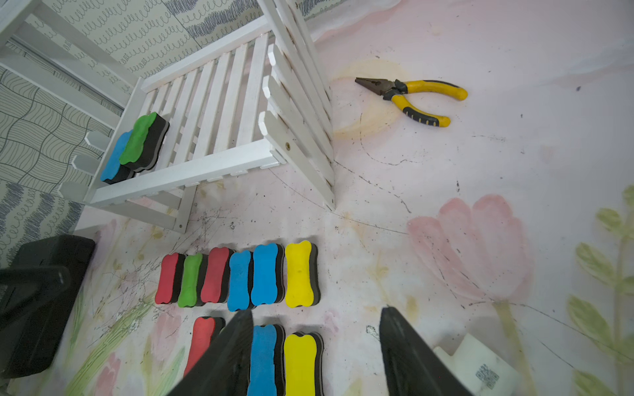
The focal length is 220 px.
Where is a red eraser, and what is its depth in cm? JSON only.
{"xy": [168, 292], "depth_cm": 34.0}
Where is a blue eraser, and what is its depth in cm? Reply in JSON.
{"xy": [267, 293], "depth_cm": 27.5}
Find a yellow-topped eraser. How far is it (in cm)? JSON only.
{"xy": [302, 293], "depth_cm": 25.6}
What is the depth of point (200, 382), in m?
0.062
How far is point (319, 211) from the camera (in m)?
0.310
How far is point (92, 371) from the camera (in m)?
0.370
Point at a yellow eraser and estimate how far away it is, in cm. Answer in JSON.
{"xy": [302, 347], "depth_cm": 23.6}
